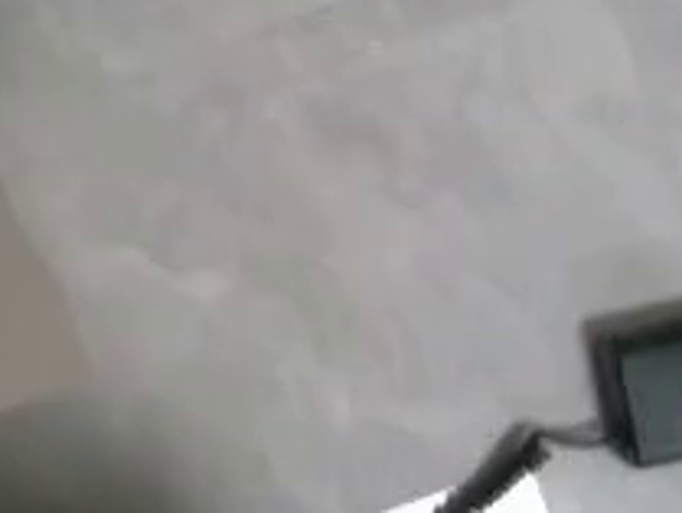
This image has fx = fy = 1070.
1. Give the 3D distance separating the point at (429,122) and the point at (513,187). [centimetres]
7.9 cm or so.
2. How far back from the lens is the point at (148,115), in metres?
About 0.790 m.
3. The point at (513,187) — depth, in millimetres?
The camera is 807 mm from the point at (513,187).
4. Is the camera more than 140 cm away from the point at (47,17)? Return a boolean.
False
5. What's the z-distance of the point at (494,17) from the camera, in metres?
Close to 0.813 m.
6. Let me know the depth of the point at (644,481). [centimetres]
I'd say 80.5 cm.
